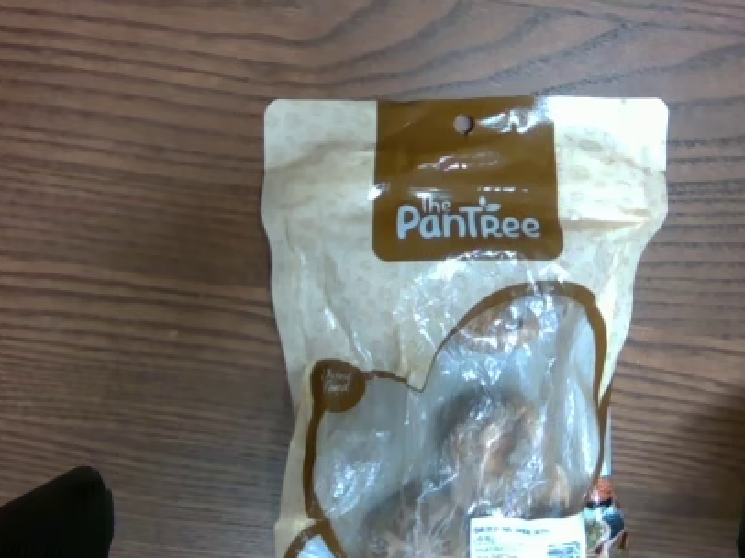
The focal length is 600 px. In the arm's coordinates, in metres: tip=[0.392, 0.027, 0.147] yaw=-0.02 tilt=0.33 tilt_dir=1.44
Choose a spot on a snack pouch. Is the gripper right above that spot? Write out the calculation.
Snack pouch: pixel (457, 364)
Spot straight below the gripper: (399, 336)
Error right in the picture ≈ 0.021 m
Error up in the picture ≈ -0.011 m
Picture right, in the arm's axes = (cos(yaw), sin(yaw)) = (cos(-0.02), sin(-0.02)) = (1.000, -0.020)
Picture up, in the arm's axes = (-sin(yaw), cos(yaw)) = (0.020, 1.000)
Move = error right · picture right + error up · picture up = 0.021 · (1.000, -0.020) + (-0.011) · (0.020, 1.000) = (0.021, -0.011) m
Target = tip + move = (0.392, 0.027) + (0.021, -0.011) = (0.413, 0.016) m
Distance to move = √(0.021² + (-0.011)²) = 0.024 m
Lined up (within 0.02 m)? 0.024 ≥ 0.02, so no
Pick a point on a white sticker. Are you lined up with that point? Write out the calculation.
White sticker: pixel (533, 551)
Spot straight below the gripper: (399, 336)
Error right in the picture ≈ 0.053 m
Error up in the picture ≈ -0.086 m
Picture right, in the arm's axes = (cos(yaw), sin(yaw)) = (cos(-0.02), sin(-0.02)) = (1.000, -0.020)
Picture up, in the arm's axes = (-sin(yaw), cos(yaw)) = (0.020, 1.000)
Move = error right · picture right + error up · picture up = 0.053 · (1.000, -0.020) + (-0.086) · (0.020, 1.000) = (0.051, -0.087) m
Target = tip + move = (0.392, 0.027) + (0.051, -0.087) = (0.443, -0.060) m
Distance to move = √(0.051² + (-0.087)²) = 0.101 m
Lined up (within 0.02 m)? 0.101 ≥ 0.02, so no
